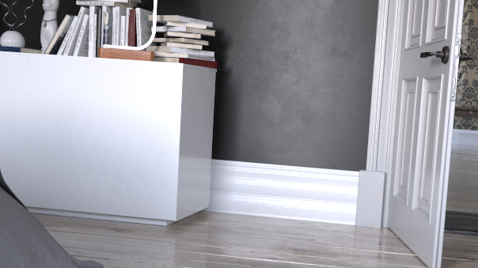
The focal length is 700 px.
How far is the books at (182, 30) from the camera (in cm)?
407.6
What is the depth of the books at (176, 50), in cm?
407.7
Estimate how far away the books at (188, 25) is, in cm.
409.3
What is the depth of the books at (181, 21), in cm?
405.2
